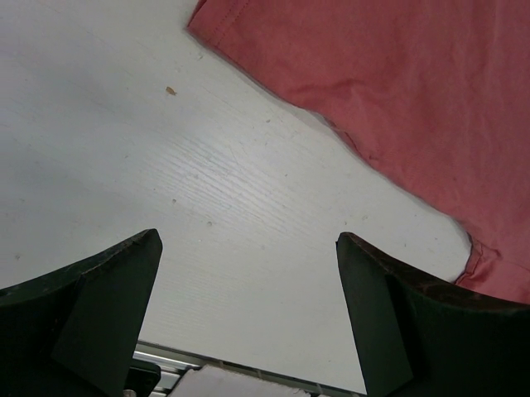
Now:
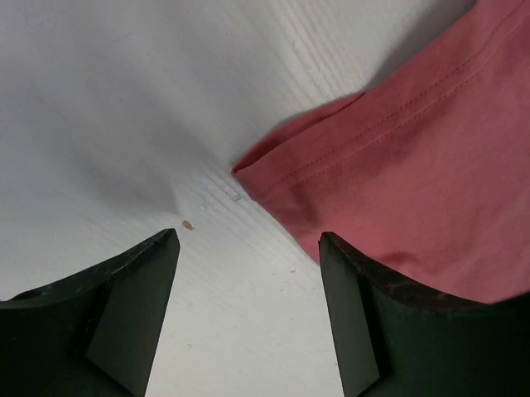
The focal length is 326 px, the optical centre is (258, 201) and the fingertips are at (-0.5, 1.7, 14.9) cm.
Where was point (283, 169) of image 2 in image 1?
[221, 9]
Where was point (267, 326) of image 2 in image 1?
[267, 187]
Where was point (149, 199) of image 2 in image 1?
[135, 73]
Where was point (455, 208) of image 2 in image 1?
[375, 23]
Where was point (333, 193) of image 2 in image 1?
[261, 16]
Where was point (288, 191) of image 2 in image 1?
[231, 29]
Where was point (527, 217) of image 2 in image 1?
[439, 19]
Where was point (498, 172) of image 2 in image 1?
out of view
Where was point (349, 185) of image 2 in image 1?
[271, 6]
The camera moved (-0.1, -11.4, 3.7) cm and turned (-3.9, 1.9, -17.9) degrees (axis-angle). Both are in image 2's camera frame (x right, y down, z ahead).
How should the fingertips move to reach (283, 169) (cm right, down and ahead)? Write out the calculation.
Same point in image 1: (221, 9)
Lens distortion: small
Without the rotation = (221, 9) rotated by (3.9, -1.9, 17.9) degrees = (276, -26)
Shift in y = -26 − 169 = -195 px
Pixels from centre = -26 − 201 = -227 px
Depth = (focal length × move down − pixels from centre × move ahead) ÷ shift = (326 × (-11.4) − (-227) × 3.7) ÷ (-195) = (-3716.4 − (-839.9)) ÷ (-195) = -2876.5 ÷ (-195) = 14.8 cm
Right of the camera = (x − centre x) × depth ÷ focal length = (283 − 258) × 14.8 ÷ 326 = 1.1 cm
Down from the camera = (y − centre y) × depth ÷ focal length = (169 − 201) × 14.8 ÷ 326 = -1.5 cm
From the fingertips = (right, down, depth) − fingertips = (1.1, -1.5, 14.8) − (-0.5, 1.7, 14.9) = (1.6, -3.2, -0.1) cm
Is that point where the fingertips would close? no
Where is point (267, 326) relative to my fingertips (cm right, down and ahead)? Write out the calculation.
Same point in image 1: (267, 187)
Lens distortion: small
Without the rotation = (267, 187) rotated by (3.9, -1.9, 17.9) degrees = (264, 167)
Shift in y = 167 − 326 = -159 px
Pixels from centre = 167 − 201 = -34 px
Depth = (focal length × move down − pixels from centre × move ahead) ÷ shift = (326 × (-11.4) − (-34) × 3.7) ÷ (-159) = (-3716.4 − (-125.8)) ÷ (-159) = -3590.6 ÷ (-159) = 22.6 cm
Right of the camera = (x − centre x) × depth ÷ focal length = (267 − 258) × 22.6 ÷ 326 = 0.6 cm
Down from the camera = (y − centre y) × depth ÷ focal length = (326 − 201) × 22.6 ÷ 326 = 8.7 cm
From the fingertips = (right, down, depth) − fingertips = (0.6, 8.7, 22.6) − (-0.5, 1.7, 14.9) = (1.1, 7.0, 7.7) cm
Is that point where the fingertips would close? no
